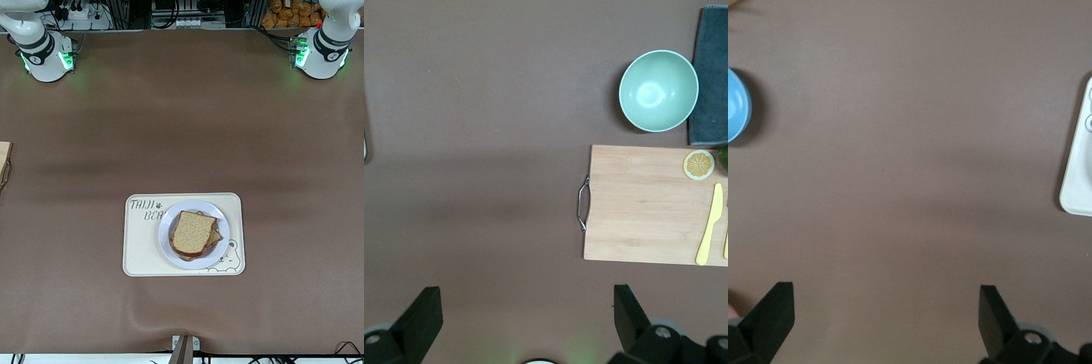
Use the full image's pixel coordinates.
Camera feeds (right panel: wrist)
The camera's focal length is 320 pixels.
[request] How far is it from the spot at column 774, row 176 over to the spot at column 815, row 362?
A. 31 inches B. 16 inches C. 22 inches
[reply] B.
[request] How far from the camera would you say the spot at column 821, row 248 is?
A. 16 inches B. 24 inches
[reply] B.
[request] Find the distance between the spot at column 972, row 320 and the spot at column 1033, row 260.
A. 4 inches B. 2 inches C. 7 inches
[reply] C.
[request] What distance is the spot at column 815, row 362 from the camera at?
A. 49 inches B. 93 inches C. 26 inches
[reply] C.
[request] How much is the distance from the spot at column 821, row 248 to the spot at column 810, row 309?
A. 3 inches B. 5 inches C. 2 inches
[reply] B.
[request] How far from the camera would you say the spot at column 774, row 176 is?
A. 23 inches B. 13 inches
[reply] A.
